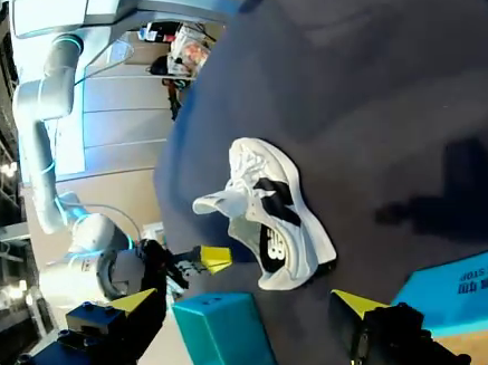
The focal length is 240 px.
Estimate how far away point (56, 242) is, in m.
1.72
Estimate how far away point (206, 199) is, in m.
0.33
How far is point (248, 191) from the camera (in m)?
0.36
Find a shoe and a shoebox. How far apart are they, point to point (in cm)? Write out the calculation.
Shoe: at (262, 204), depth ≈ 35.1 cm
Shoebox: at (222, 333), depth ≈ 49.7 cm
Offset across the image ≈ 31.2 cm
Depth offset = 49.7 - 35.1 = 14.6 cm
Distance = √(offset across the image² + depth offset²) = √(31.2² + 14.6²) = 34.4 cm
